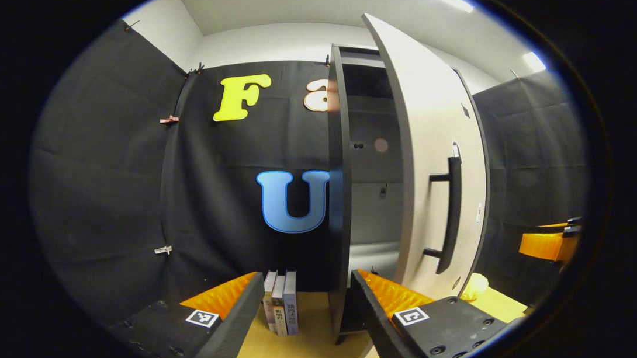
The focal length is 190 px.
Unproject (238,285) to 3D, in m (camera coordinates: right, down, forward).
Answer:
(-0.057, 0.089, 0.107)

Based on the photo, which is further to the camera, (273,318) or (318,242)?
(318,242)

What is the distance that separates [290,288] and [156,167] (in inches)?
31.68

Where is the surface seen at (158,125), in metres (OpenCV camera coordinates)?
(-0.749, -0.304, 0.610)

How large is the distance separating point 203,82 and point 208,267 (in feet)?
3.74

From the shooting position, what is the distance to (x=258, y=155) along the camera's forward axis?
0.78 meters

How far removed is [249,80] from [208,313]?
3.419 ft

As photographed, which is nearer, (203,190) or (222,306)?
(222,306)

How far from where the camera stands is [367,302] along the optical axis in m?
0.09

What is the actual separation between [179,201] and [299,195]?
1.908 ft

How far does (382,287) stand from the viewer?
10.7cm

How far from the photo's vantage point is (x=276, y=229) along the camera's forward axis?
76.4 centimetres

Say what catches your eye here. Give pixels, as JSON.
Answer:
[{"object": "cabinet", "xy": [338, 206]}]

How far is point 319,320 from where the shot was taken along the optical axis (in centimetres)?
51.8

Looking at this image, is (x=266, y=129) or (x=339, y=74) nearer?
(x=339, y=74)

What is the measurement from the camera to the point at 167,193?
665 millimetres

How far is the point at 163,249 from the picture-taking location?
587 millimetres

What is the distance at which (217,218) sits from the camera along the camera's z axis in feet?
2.45
